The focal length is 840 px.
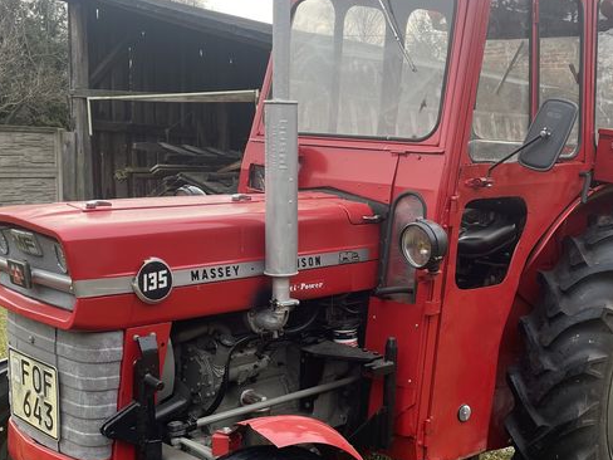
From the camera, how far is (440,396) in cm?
298

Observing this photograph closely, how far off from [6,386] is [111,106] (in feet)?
27.9

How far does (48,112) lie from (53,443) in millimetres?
15822

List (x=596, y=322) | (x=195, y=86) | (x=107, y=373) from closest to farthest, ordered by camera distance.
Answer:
(x=107, y=373)
(x=596, y=322)
(x=195, y=86)

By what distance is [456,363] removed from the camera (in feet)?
9.89

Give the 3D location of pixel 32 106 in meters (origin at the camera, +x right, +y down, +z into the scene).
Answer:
(-5.25, -2.34, 16.53)

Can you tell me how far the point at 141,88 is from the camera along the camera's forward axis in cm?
1156

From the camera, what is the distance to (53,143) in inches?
414

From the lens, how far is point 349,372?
308cm

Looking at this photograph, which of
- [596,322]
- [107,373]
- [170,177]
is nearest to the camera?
[107,373]

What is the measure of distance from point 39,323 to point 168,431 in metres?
0.53

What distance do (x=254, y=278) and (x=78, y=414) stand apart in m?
0.70

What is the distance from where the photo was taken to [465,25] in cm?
294

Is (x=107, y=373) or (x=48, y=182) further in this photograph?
(x=48, y=182)

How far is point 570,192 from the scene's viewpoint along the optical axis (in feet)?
11.0

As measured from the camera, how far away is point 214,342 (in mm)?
2841

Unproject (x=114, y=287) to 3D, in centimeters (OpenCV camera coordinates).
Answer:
(-56, 17, 246)

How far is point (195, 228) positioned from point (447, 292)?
92 centimetres

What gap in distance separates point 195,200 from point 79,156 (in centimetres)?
784

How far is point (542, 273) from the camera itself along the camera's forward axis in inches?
128

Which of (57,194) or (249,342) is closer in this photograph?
(249,342)

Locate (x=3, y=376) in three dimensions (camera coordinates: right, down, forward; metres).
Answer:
(-1.15, 0.56, 3.20)
